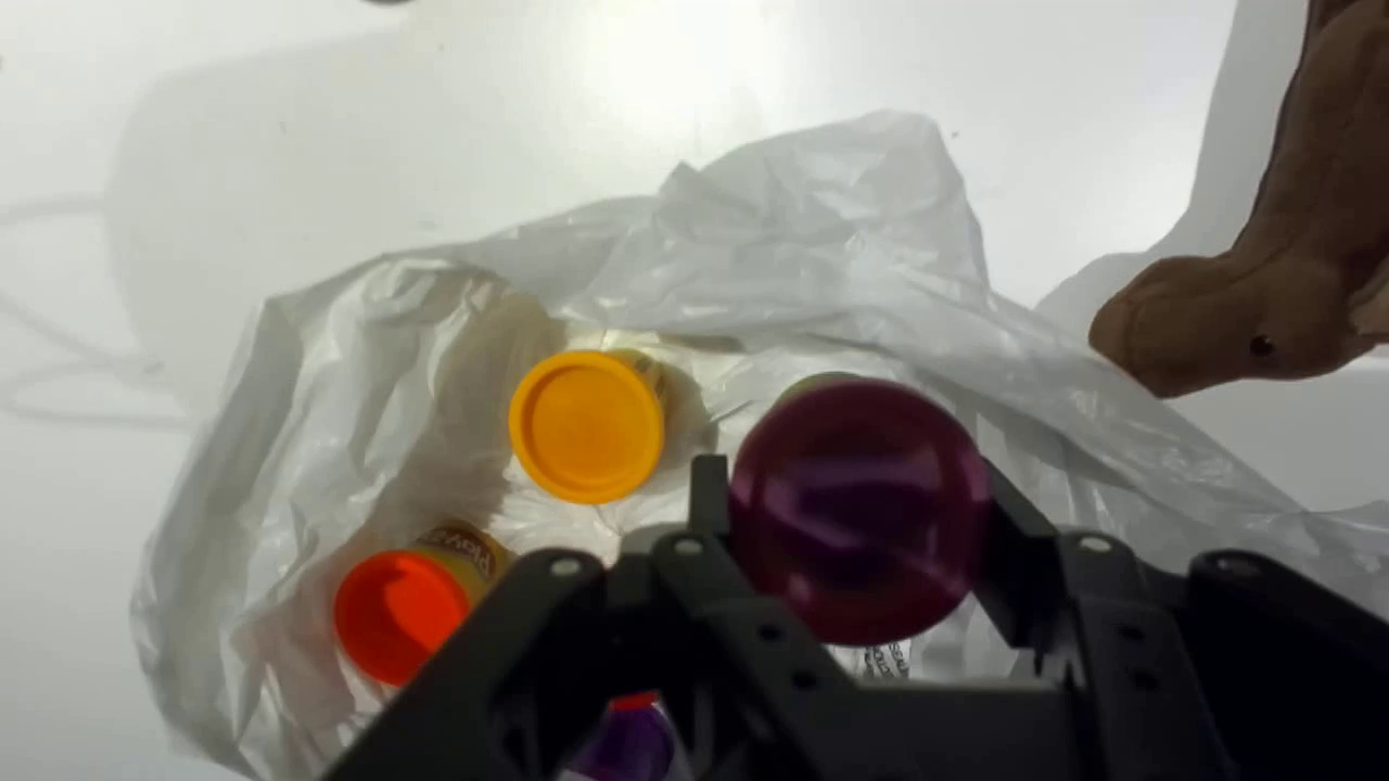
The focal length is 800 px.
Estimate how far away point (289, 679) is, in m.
0.244
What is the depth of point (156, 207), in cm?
32.5
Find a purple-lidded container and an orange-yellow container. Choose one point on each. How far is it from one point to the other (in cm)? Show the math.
Purple-lidded container: pixel (861, 475), depth ≈ 15.2 cm
Orange-yellow container: pixel (586, 421), depth ≈ 25.8 cm
Gap across the image ≈ 6.8 cm
Depth gap = 25.8 − 15.2 = 10.6 cm
Distance = √(gap across the image² + depth gap²) = √(6.8² + 10.6²) = 12.6 cm
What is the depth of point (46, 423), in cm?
36.1
